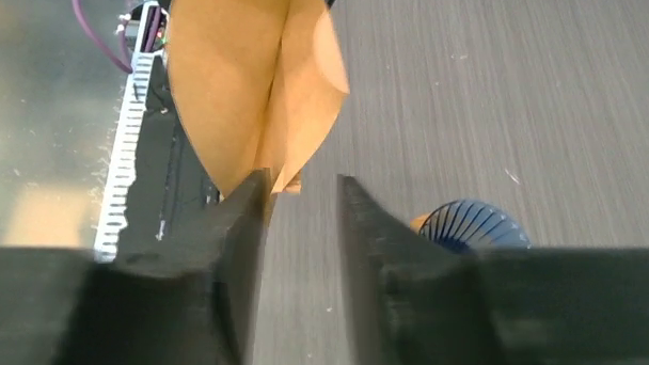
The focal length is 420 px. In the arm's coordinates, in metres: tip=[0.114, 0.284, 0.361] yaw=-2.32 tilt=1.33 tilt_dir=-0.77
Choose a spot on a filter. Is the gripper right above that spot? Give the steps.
Filter: pixel (468, 224)
Going straight down, the gripper lands at: (271, 285)
Gap right in the picture ≈ 0.151 m
Gap up in the picture ≈ 0.031 m
Picture right, in the arm's axes = (cos(yaw), sin(yaw)) = (cos(-2.32), sin(-2.32)) = (-0.681, -0.732)
Picture up, in the arm's axes = (-sin(yaw), cos(yaw)) = (0.732, -0.681)
Move = gap right * picture right + gap up * picture up = 0.151 * (-0.681, -0.732) + 0.031 * (0.732, -0.681) = (-0.080, -0.132) m
New position = tip + move = (0.114, 0.284) + (-0.080, -0.132) = (0.034, 0.152) m
Distance to move = sqrt((-0.080)^2 + (-0.132)^2) = 0.154 m
Lined up (within 0.02 m)? 0.154 >= 0.02, so no
